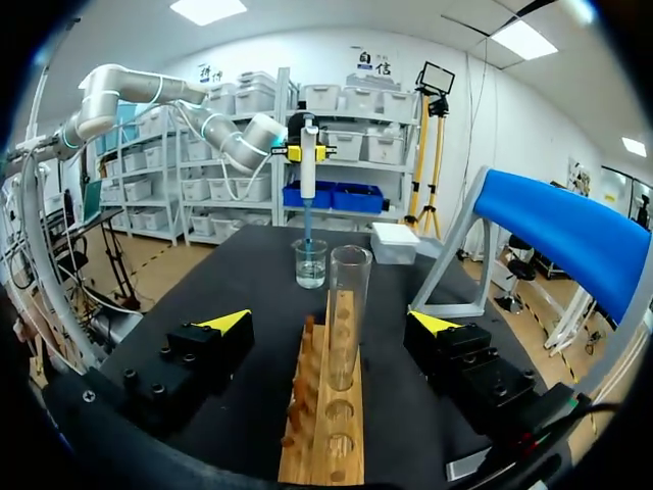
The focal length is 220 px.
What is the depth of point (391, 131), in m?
1.384
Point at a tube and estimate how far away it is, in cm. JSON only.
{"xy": [341, 310], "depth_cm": 11.2}
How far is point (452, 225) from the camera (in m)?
2.343
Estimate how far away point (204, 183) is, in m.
1.900
